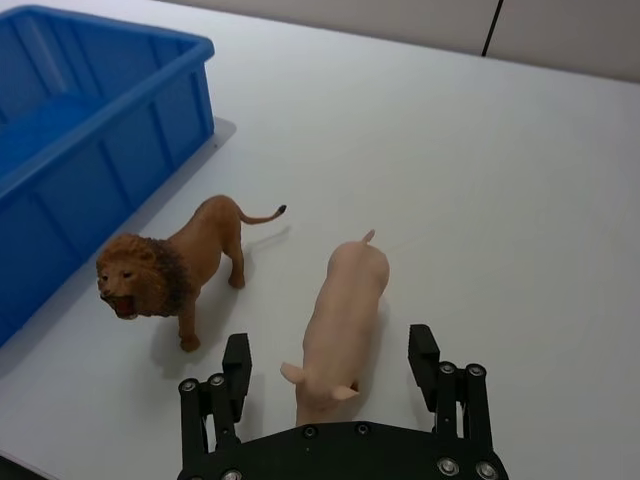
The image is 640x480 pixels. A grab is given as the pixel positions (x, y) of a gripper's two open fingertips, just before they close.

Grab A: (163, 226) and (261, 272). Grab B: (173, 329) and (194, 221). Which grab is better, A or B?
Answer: A

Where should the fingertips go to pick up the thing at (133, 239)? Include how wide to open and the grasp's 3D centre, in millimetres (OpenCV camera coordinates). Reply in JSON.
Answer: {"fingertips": [[98, 321], [244, 205]], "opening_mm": 90, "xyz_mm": [-66, 8, 190]}

